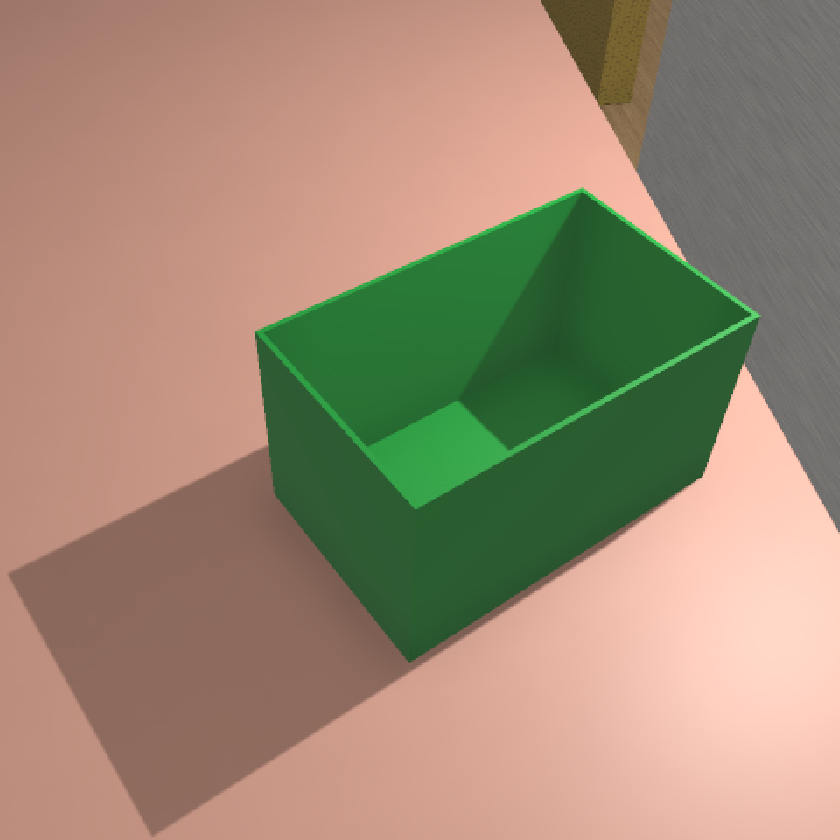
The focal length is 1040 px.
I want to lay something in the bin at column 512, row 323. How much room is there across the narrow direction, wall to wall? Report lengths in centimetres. 17.1
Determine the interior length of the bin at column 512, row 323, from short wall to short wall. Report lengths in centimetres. 28.1
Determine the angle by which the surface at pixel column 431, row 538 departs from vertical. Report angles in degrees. 0
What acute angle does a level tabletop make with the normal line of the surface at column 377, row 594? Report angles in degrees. 0
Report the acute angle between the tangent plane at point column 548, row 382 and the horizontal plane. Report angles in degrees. 0
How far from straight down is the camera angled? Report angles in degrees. 43
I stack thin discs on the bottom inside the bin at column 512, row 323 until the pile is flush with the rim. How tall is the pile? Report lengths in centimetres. 16.7
